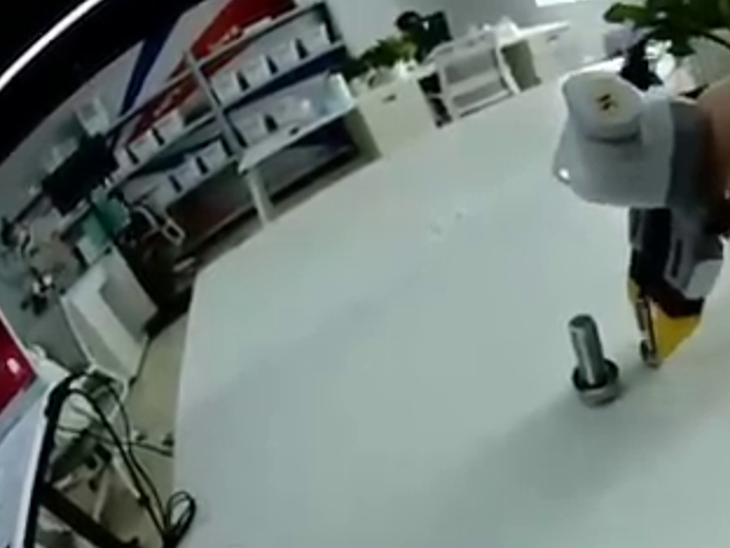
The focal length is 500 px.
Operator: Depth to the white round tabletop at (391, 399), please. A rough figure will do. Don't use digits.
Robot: Forty-five centimetres.
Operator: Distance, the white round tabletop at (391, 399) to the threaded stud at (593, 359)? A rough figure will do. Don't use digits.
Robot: Twenty centimetres.
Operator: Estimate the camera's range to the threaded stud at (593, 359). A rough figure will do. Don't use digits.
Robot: Thirty-one centimetres.
